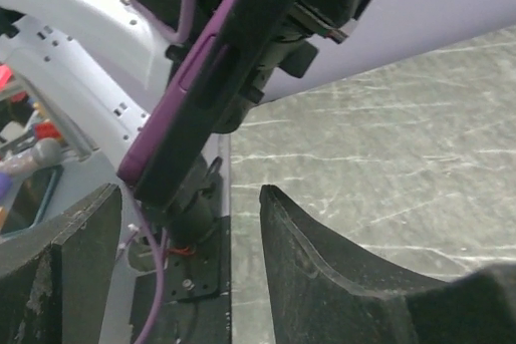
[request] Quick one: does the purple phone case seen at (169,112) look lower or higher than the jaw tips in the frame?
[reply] higher
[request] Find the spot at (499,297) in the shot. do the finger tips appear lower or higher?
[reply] higher
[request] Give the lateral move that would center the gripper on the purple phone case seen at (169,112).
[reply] 0.004 meters to the left
